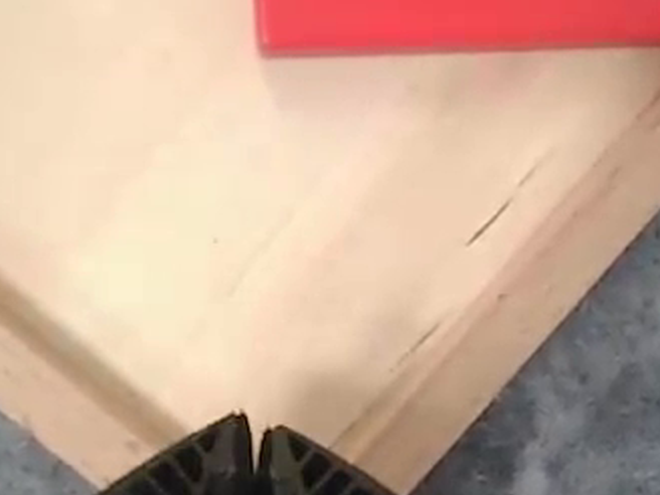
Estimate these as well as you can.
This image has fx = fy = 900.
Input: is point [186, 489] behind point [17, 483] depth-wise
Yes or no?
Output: No.
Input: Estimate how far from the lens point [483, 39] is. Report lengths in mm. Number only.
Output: 133
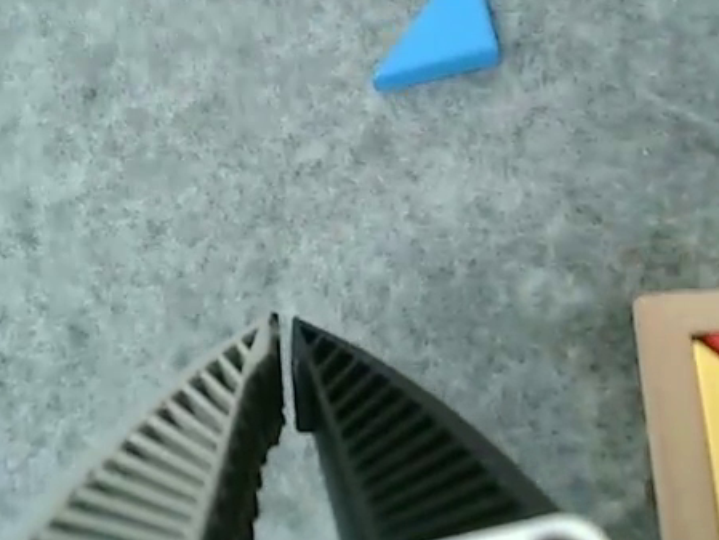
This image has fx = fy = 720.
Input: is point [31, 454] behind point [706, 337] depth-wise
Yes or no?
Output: Yes.
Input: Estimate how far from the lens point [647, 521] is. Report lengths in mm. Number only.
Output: 165
